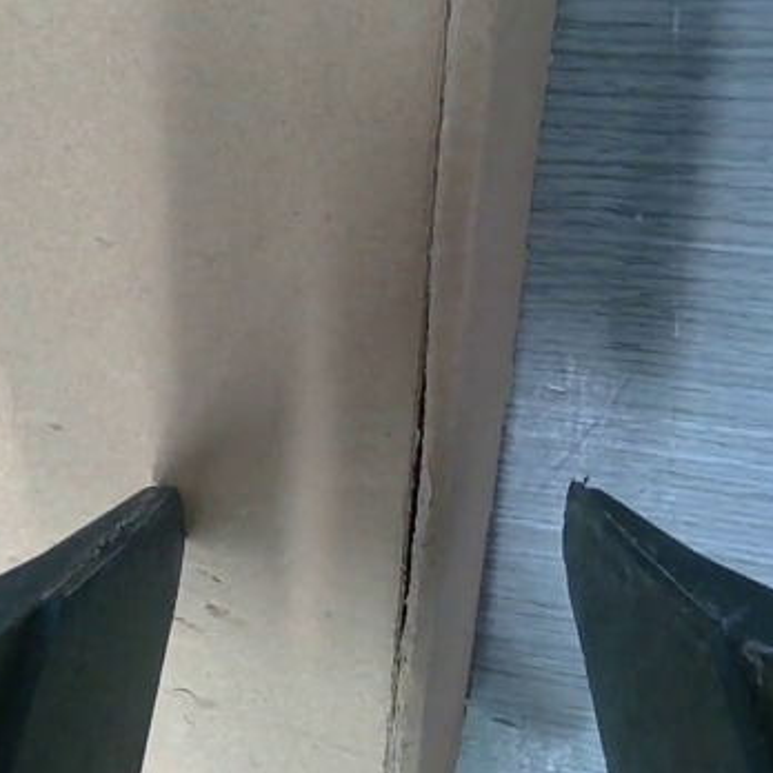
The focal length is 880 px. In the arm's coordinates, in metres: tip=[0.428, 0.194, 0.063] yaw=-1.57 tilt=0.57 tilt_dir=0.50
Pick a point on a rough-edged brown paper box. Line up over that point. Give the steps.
Rough-edged brown paper box: at (107, 174)
Going straight down, the gripper lands at: (366, 501)
Error right in the image ≈ -0.035 m
Error up in the image ≈ 0.055 m
Image right, in the arm's axes = (cos(yaw), sin(yaw)) = (cos(-1.57), sin(-1.57)) = (0.001, -1.000)
Image up, in the arm's axes = (-sin(yaw), cos(yaw)) = (1.000, 0.001)
Move = error right · image right + error up · image up = -0.035 · (0.001, -1.000) + 0.055 · (1.000, 0.001) = (0.055, 0.035) m
Goal = tip + move = (0.428, 0.194) + (0.055, 0.035) = (0.483, 0.229) m
Distance to move = √(0.055² + 0.035²) = 0.065 m
Lined up before the move (within 0.02 m)? 0.065 ≥ 0.02, so no
